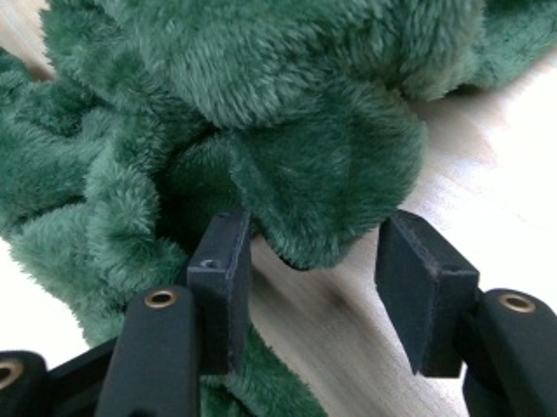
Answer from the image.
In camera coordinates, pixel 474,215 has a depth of 13 cm.
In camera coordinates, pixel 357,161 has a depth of 8 cm.
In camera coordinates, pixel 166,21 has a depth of 9 cm.
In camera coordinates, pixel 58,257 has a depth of 11 cm.
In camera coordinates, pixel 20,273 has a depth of 15 cm.
